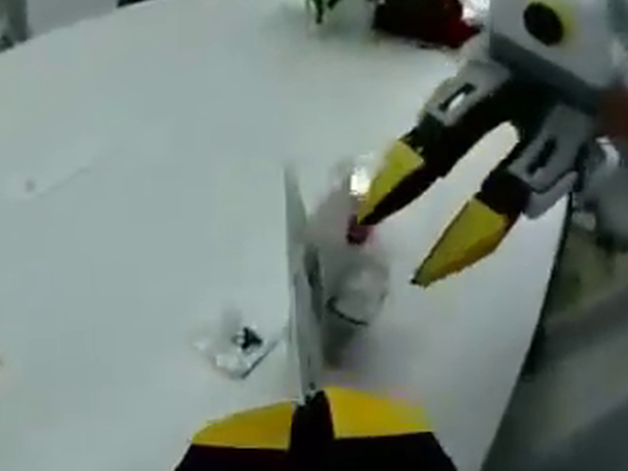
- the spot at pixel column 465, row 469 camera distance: 31.7 cm
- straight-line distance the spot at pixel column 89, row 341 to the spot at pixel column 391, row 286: 30.6 cm
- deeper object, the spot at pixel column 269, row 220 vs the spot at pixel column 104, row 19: the spot at pixel column 104, row 19
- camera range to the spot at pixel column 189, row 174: 54.4 cm
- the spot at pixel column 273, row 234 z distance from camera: 48.8 cm
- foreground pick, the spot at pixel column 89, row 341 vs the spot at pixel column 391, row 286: the spot at pixel column 89, row 341
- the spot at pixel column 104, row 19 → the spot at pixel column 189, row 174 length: 74.0 cm
